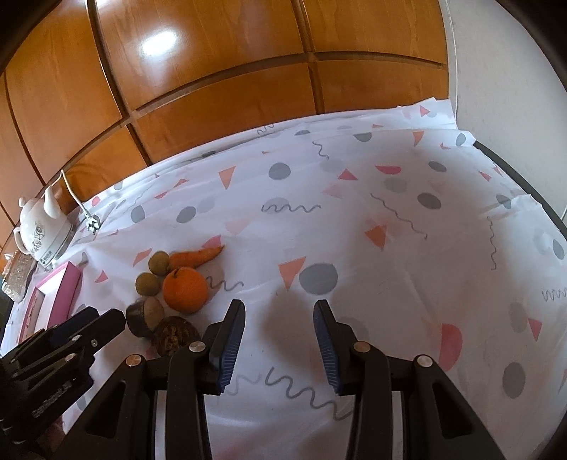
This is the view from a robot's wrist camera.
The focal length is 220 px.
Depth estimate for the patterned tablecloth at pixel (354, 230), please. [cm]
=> It's 19.6 cm away.
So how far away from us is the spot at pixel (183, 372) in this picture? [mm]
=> Its depth is about 62 mm.
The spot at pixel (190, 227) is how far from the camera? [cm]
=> Approximately 25.5 cm.
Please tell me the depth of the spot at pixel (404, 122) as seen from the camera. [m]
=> Maybe 0.330 m.
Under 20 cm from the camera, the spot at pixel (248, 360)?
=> Yes.
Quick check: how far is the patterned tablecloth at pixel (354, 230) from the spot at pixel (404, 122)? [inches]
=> Roughly 12.8 in in a straight line.
